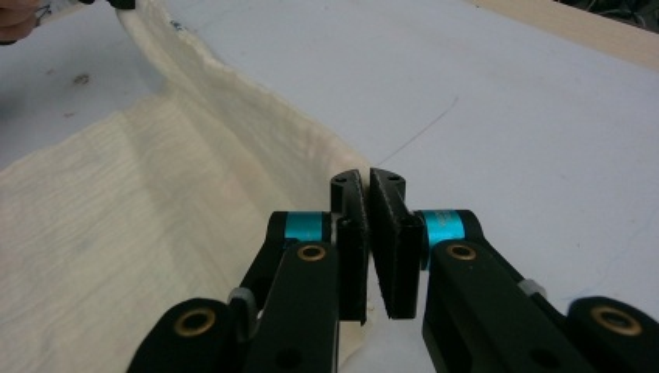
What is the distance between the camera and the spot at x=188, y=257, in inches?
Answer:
That's 8 inches.
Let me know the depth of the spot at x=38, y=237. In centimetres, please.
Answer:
Approximately 23 centimetres.
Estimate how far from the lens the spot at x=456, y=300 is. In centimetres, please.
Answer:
Depth: 6 centimetres.
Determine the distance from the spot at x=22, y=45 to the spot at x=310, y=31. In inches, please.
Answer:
Somewhere around 14 inches.
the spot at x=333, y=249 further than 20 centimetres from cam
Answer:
no
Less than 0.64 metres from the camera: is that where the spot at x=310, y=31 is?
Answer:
yes
